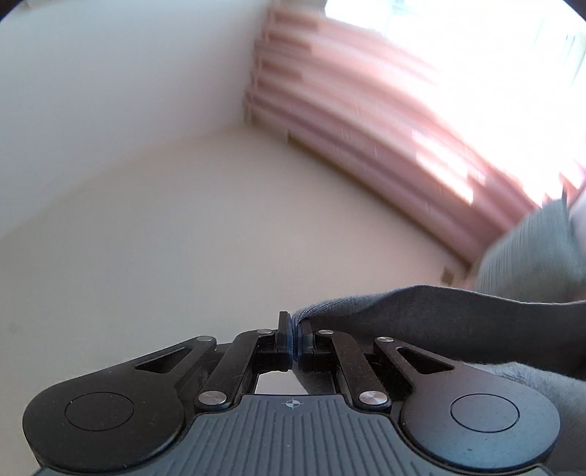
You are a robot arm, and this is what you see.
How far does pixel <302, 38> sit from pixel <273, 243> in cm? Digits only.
138
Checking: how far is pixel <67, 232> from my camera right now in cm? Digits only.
114
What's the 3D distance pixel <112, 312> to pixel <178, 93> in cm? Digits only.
139
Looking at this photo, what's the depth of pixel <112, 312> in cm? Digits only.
100
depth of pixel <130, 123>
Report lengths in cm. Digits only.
137
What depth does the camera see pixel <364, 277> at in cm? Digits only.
140
